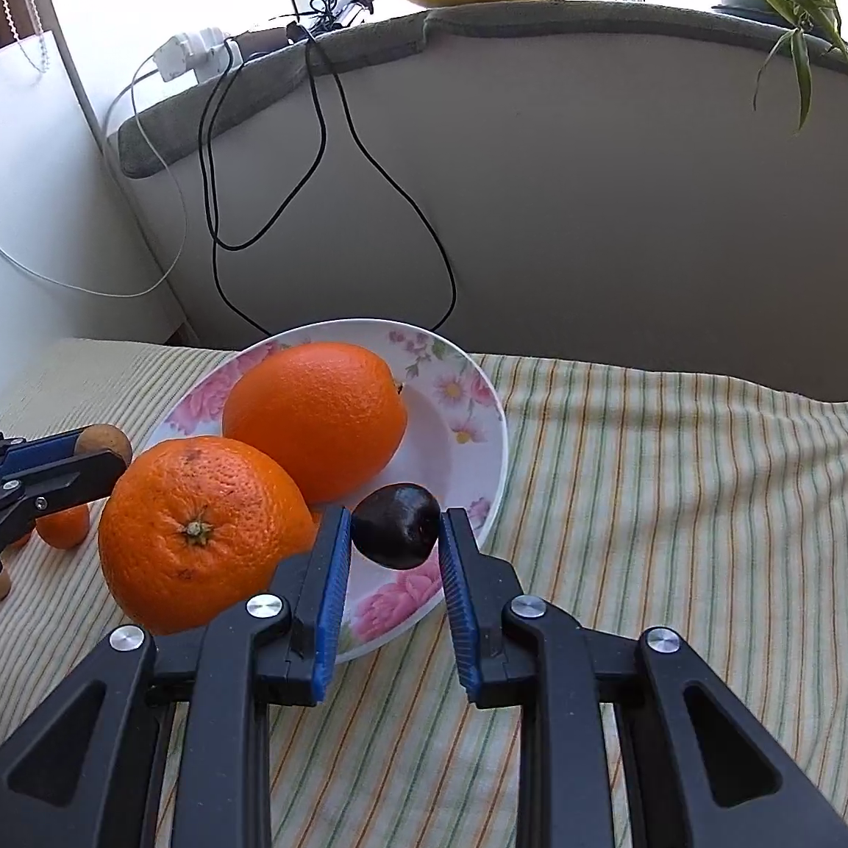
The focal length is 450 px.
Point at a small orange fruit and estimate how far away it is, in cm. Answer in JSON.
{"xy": [322, 407], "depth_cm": 16.0}
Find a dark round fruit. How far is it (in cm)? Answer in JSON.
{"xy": [396, 520], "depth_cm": 11.2}
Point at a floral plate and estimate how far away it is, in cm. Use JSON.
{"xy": [453, 450], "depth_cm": 18.3}
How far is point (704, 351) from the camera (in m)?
0.375
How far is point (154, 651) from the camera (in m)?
0.065
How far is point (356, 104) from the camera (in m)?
0.329
